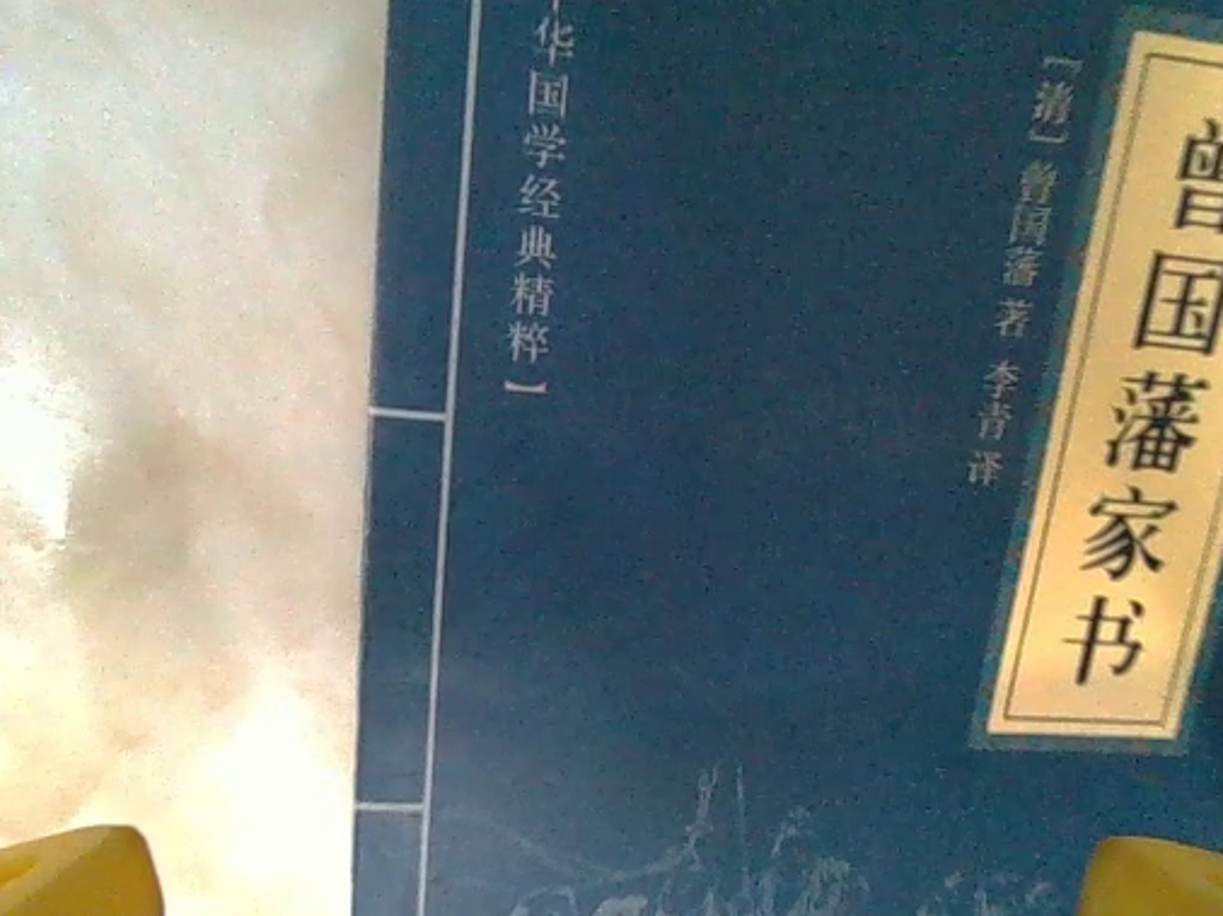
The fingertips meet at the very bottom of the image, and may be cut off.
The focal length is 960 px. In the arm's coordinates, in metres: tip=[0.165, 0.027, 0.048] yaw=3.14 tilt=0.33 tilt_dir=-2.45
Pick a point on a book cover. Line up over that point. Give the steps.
Book cover: pixel (876, 332)
Going straight down, the gripper lands at: (558, 747)
Error right in the image ~ 0.040 m
Error up in the image ~ 0.052 m
Image right, in the arm's axes = (cos(yaw), sin(yaw)) = (cos(3.14), sin(3.14)) = (-1.000, 0.002)
Image up, in the arm's axes = (-sin(yaw), cos(yaw)) = (-0.002, -1.000)
Move = error right * image right + error up * image up = 0.040 * (-1.000, 0.002) + 0.052 * (-0.002, -1.000) = (-0.040, -0.052) m
Target = tip + move = (0.165, 0.027) + (-0.040, -0.052) = (0.125, -0.025) m
Length of the move = sqrt((-0.040)**2 + (-0.052)**2) = 0.066 m
Lined up before the move (within 0.02 m)? 0.066 >= 0.02, so no
